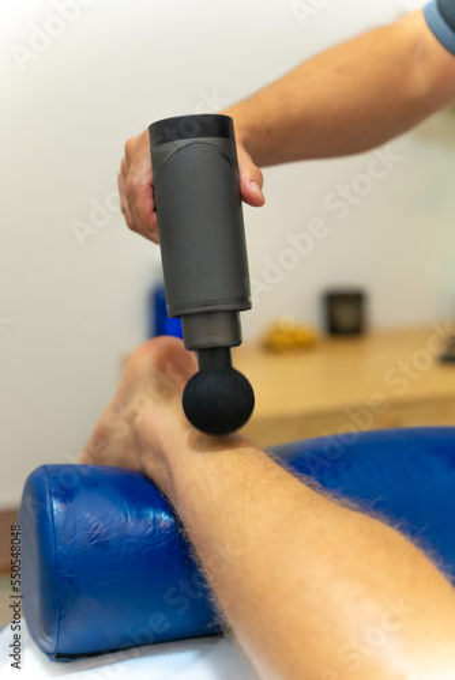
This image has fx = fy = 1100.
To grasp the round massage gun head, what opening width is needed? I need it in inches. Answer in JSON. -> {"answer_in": 1.9}
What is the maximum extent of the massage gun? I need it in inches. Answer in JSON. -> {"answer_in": 8.7}
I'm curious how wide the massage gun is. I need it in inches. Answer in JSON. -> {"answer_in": 2.2}
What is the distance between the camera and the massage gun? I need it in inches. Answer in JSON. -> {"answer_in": 29.6}
